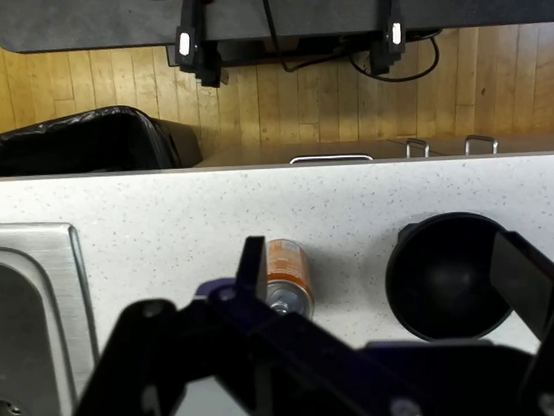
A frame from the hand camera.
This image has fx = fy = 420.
**Question:** What distance separates pixel 55,131 from pixel 524,134 in inches? Number only.
**Answer:** 48.8

**Question:** How much farther off is pixel 524,134 than pixel 55,131 in inches? Number only.
**Answer:** 14.9

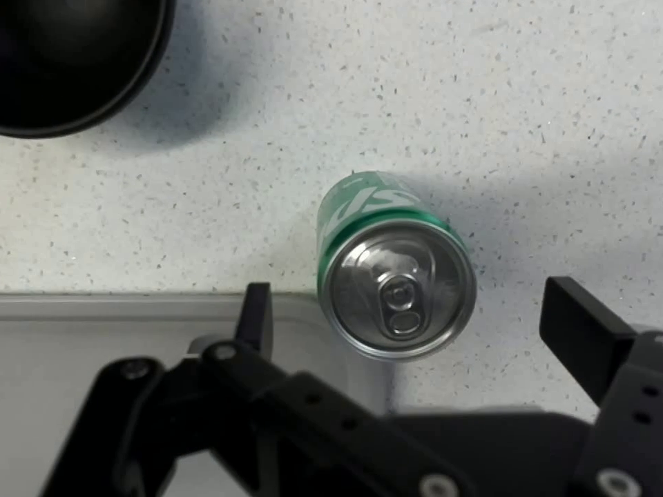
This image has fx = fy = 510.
**Question:** What distance separates pixel 429,59 from pixel 47,351 in inches? Number only.
**Answer:** 10.3

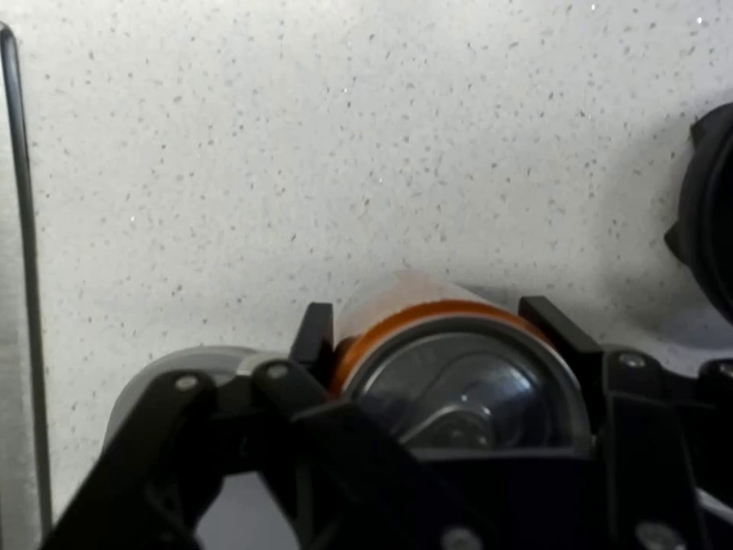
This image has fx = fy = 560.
**Question:** What distance separates pixel 463,285 from pixel 133,435 in inches? Number only.
**Answer:** 8.1

